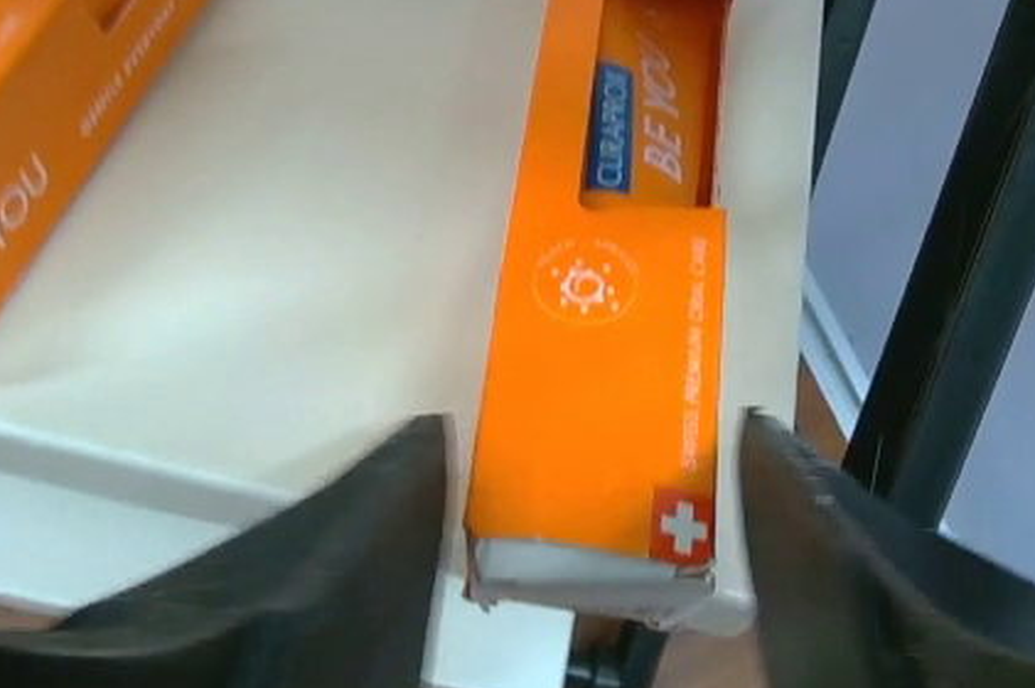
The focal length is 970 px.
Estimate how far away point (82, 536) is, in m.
0.340
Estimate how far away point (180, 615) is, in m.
0.072
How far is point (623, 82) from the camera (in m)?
0.179
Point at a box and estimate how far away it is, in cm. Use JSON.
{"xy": [593, 460], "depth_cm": 13.5}
